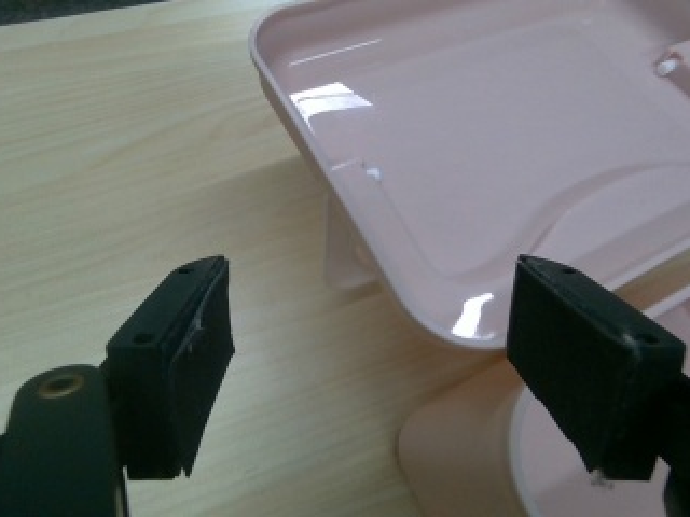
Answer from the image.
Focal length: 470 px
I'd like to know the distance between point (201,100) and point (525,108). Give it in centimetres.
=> 18.7 centimetres
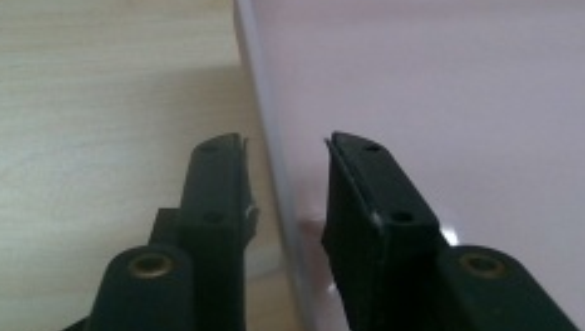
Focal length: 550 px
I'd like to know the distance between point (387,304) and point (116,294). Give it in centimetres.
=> 3.9 centimetres
